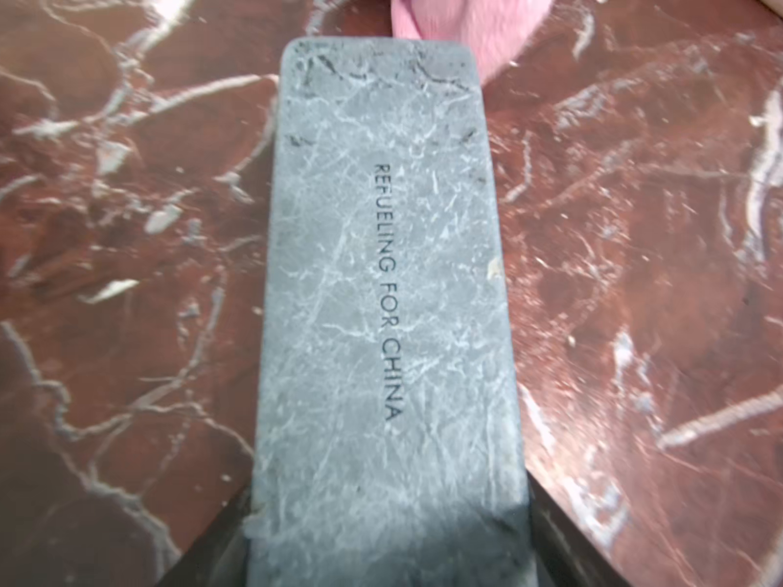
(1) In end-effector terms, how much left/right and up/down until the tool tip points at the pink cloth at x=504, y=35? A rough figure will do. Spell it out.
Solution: Right: two inches, then up: five inches
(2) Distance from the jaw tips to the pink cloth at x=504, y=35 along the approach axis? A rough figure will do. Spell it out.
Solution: Four inches
